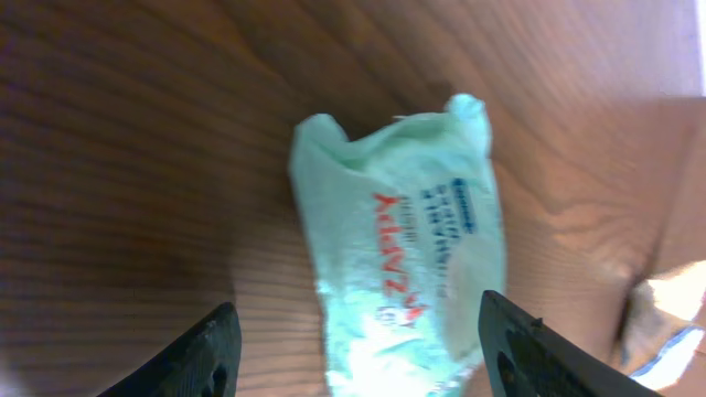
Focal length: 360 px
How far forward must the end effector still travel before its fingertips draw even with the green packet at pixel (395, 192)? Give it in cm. approximately 2.8 centimeters
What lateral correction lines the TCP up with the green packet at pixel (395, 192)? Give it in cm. 1.4 centimeters right
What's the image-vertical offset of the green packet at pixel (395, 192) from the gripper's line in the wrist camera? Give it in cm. 2.7 centimeters up
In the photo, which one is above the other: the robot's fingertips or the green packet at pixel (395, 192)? the green packet at pixel (395, 192)
